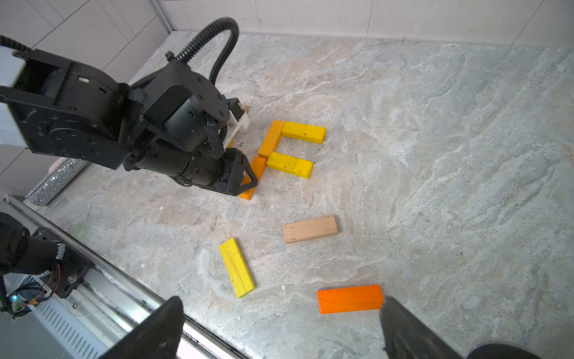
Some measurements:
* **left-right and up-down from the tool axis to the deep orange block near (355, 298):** right: 109 mm; down: 169 mm
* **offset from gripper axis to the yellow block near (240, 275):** left: 64 mm; down: 175 mm
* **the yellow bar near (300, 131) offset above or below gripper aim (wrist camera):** up: 2 mm
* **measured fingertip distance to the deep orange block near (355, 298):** 240 mm
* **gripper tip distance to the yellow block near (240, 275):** 255 mm
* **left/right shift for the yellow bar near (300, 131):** right: 42 mm
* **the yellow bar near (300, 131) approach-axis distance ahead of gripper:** 371 mm
